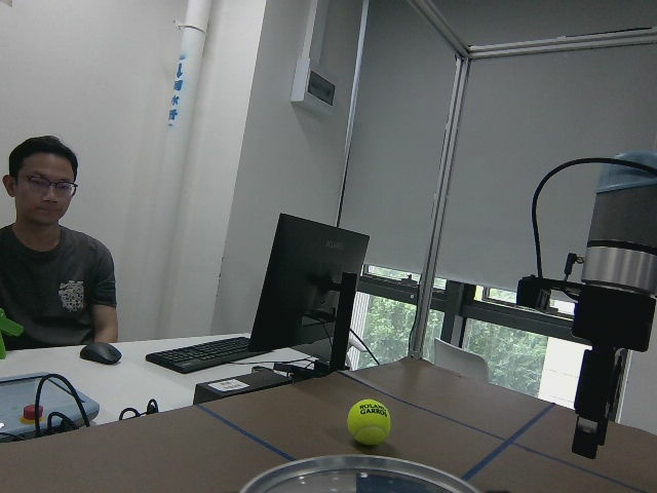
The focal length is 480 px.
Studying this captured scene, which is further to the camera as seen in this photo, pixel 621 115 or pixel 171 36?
pixel 171 36

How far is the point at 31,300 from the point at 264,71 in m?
1.60

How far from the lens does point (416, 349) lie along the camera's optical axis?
1.39 metres

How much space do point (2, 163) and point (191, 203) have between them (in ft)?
2.85

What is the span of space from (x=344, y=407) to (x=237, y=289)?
1738mm

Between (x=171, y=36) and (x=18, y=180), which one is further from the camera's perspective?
(x=171, y=36)

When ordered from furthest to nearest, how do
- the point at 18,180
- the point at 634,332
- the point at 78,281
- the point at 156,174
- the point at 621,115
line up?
the point at 156,174 > the point at 621,115 > the point at 78,281 > the point at 18,180 > the point at 634,332

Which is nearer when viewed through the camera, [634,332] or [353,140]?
[634,332]

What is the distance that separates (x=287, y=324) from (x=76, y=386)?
1.577ft

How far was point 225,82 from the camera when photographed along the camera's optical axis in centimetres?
252.0

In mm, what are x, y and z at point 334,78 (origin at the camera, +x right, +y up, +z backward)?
(34, 1025, -2874)

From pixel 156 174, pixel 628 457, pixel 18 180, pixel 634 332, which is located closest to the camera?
pixel 634 332

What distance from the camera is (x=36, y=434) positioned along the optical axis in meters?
0.70

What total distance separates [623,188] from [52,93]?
252.8cm

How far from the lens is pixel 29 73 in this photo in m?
2.21

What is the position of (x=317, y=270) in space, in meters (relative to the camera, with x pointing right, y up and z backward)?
(-0.028, -0.057, -1.224)

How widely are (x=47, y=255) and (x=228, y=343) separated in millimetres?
636

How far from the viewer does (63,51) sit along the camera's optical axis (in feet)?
7.55

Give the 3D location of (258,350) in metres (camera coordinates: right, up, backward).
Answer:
(-0.158, -0.230, -1.072)

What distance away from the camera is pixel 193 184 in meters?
2.59

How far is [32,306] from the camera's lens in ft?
4.81

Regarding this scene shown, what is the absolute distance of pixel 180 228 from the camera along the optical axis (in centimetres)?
262.2

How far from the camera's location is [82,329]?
1582 millimetres
